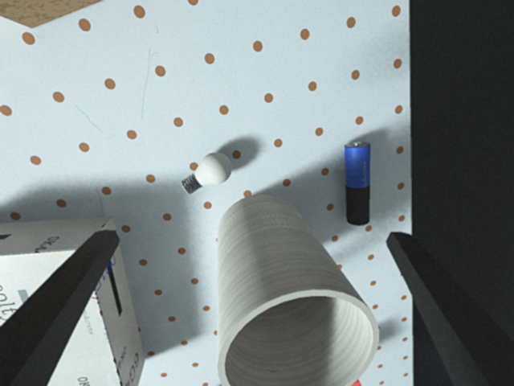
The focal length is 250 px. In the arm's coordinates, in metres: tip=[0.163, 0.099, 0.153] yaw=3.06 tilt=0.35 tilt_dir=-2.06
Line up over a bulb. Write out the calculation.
Bulb: pixel (209, 172)
Where the gripper would land: (234, 164)
Gap right in the picture ≈ -0.018 m
Gap up in the picture ≈ 0.001 m
Picture right, in the arm's axes = (cos(yaw), sin(yaw)) = (cos(3.06), sin(3.06)) = (-0.997, 0.082)
Picture up, in the arm's axes = (-sin(yaw), cos(yaw)) = (-0.082, -0.997)
Move = gap right × picture right + gap up × picture up = -0.018 × (-0.997, 0.082) + 0.001 × (-0.082, -0.997) = (0.018, -0.002) m
Goal = tip + move = (0.163, 0.099) + (0.018, -0.002) = (0.181, 0.097) m
Length of the move = √(0.018² + (-0.002)²) = 0.018 m
Lined up to begin with (within 0.02 m)? 0.018 < 0.02, so yes
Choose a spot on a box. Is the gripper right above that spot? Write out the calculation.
Box: pixel (106, 315)
Where the gripper would land: (234, 164)
Gap right in the picture ≈ -0.090 m
Gap up in the picture ≈ -0.092 m
Picture right, in the arm's axes = (cos(yaw), sin(yaw)) = (cos(3.06), sin(3.06)) = (-0.997, 0.082)
Picture up, in the arm's axes = (-sin(yaw), cos(yaw)) = (-0.082, -0.997)
Move = gap right × picture right + gap up × picture up = -0.090 × (-0.997, 0.082) + (-0.092) × (-0.082, -0.997) = (0.097, 0.084) m
Goal = tip + move = (0.163, 0.099) + (0.097, 0.084) = (0.260, 0.183) m
Length of the move = √(0.097² + 0.084²) = 0.128 m
Lined up (within 0.02 m)? 0.128 ≥ 0.02, so no
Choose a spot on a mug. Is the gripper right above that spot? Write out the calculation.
Mug: pixel (291, 330)
Where the gripper would land: (234, 164)
Gap right in the picture ≈ 0.031 m
Gap up in the picture ≈ -0.093 m
Picture right, in the arm's axes = (cos(yaw), sin(yaw)) = (cos(3.06), sin(3.06)) = (-0.997, 0.082)
Picture up, in the arm's axes = (-sin(yaw), cos(yaw)) = (-0.082, -0.997)
Move = gap right × picture right + gap up × picture up = 0.031 × (-0.997, 0.082) + (-0.093) × (-0.082, -0.997) = (-0.023, 0.095) m
Goal = tip + move = (0.163, 0.099) + (-0.023, 0.095) = (0.140, 0.194) m
Length of the move = √((-0.023)² + 0.095²) = 0.098 m
Lined up (within 0.02 m)? 0.098 ≥ 0.02, so no
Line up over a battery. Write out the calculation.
Battery: pixel (357, 182)
Where the gripper would land: (234, 164)
Gap right in the picture ≈ 0.092 m
Gap up in the picture ≈ -0.013 m
Picture right, in the arm's axes = (cos(yaw), sin(yaw)) = (cos(3.06), sin(3.06)) = (-0.997, 0.082)
Picture up, in the arm's axes = (-sin(yaw), cos(yaw)) = (-0.082, -0.997)
Move = gap right × picture right + gap up × picture up = 0.092 × (-0.997, 0.082) + (-0.013) × (-0.082, -0.997) = (-0.091, 0.021) m
Goal = tip + move = (0.163, 0.099) + (-0.091, 0.021) = (0.072, 0.120) m
Length of the move = √((-0.091)² + 0.021²) = 0.093 m
Lined up to begin with (within 0.02 m)? 0.093 ≥ 0.02, so no
